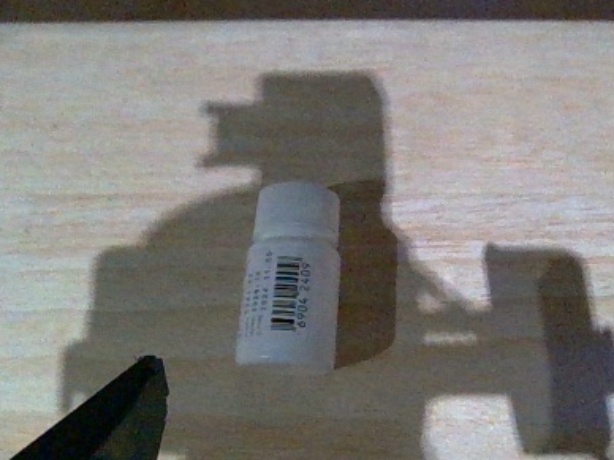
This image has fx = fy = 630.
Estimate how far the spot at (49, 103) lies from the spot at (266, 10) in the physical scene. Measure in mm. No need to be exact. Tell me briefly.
91 mm
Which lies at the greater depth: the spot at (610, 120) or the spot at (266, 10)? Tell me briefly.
That would be the spot at (266, 10).
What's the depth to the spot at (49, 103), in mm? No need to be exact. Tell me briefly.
Its depth is about 249 mm.
